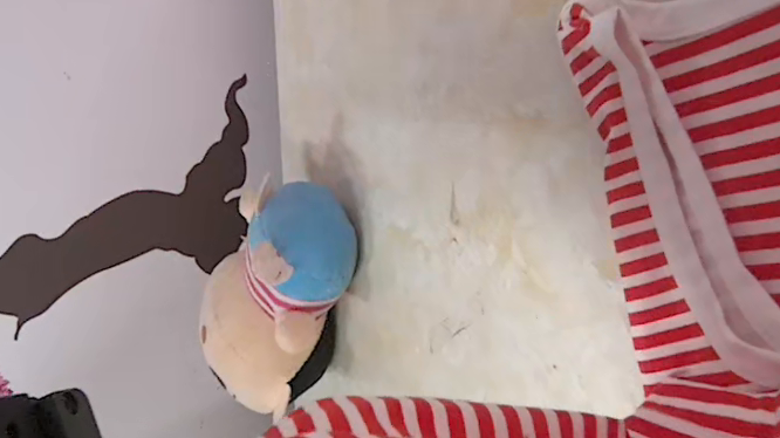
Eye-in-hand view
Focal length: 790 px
[request] If the plush toy were knocked straight sideways toward the farther of the photo's left and right edges, which edge would it head for, right or left?
[reply] right
[request] Panning which way, left or right, would bring the plush toy through the centre of the view before it exits?
[reply] left
